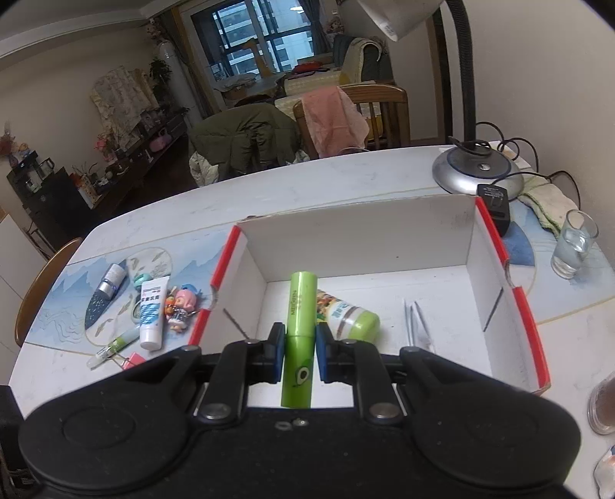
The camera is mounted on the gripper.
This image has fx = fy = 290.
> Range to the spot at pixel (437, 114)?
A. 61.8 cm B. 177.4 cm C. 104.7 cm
B.
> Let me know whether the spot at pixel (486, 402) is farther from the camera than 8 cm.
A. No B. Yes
A.
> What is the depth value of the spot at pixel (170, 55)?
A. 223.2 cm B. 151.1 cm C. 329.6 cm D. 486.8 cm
C.
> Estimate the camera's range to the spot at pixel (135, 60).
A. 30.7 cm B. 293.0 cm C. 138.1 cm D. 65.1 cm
B.
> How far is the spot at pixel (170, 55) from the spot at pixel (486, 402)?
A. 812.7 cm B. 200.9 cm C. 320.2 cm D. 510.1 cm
D.
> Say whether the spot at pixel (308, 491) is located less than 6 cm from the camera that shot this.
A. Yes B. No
A.
